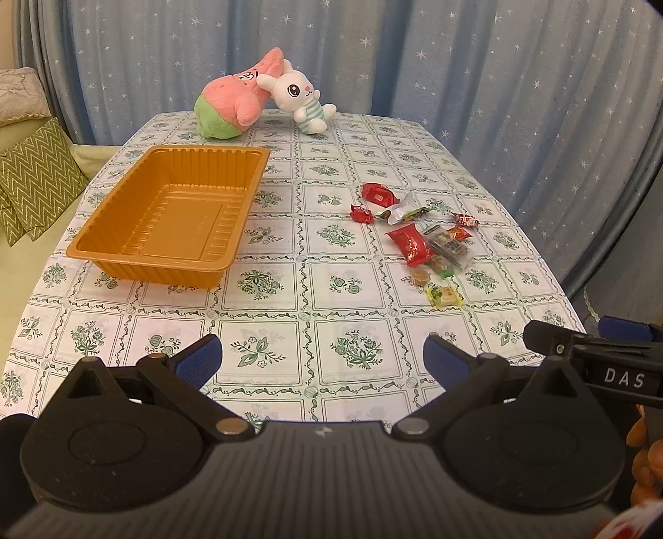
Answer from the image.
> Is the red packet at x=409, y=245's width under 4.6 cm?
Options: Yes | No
Yes
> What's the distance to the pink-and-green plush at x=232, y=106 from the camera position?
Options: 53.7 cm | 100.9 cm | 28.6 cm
53.7 cm
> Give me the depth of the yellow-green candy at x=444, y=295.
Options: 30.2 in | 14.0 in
14.0 in
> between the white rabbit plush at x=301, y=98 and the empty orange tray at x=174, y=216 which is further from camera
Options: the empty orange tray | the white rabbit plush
the white rabbit plush
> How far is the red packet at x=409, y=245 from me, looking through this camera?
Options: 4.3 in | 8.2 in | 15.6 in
15.6 in
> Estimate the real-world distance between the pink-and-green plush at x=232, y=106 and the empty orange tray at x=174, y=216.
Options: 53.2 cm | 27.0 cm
27.0 cm
